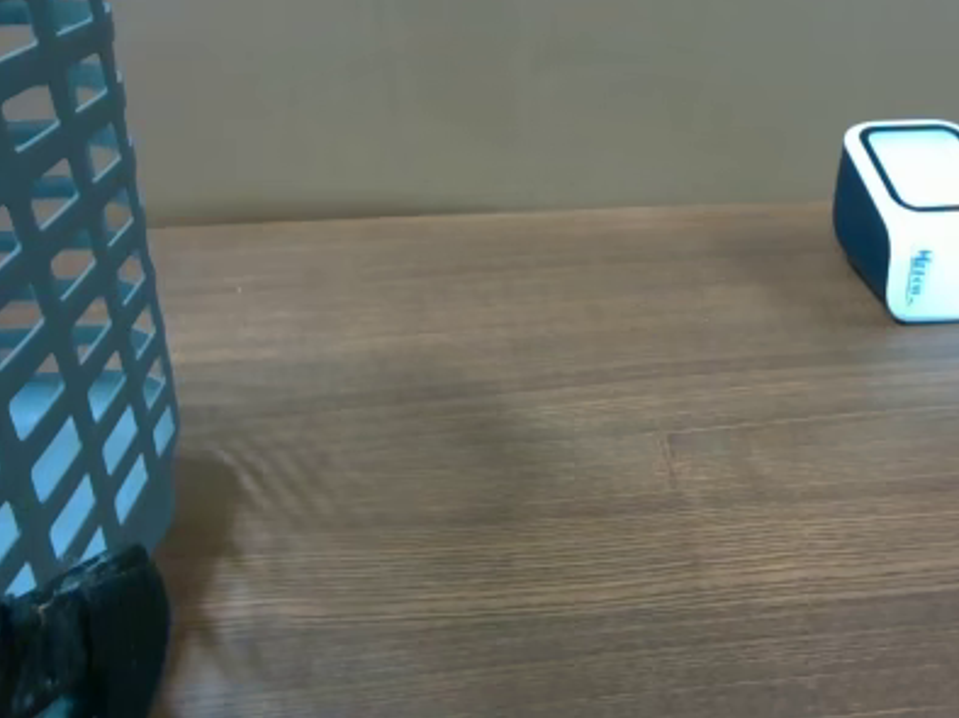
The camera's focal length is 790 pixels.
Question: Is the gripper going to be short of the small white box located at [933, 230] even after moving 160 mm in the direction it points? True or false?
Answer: True.

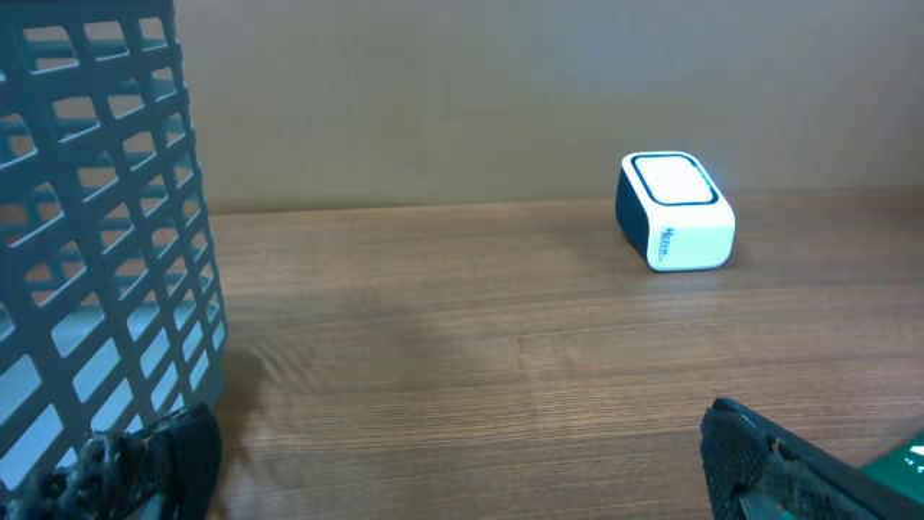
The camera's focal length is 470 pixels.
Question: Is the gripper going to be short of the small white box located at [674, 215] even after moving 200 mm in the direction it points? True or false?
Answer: True.

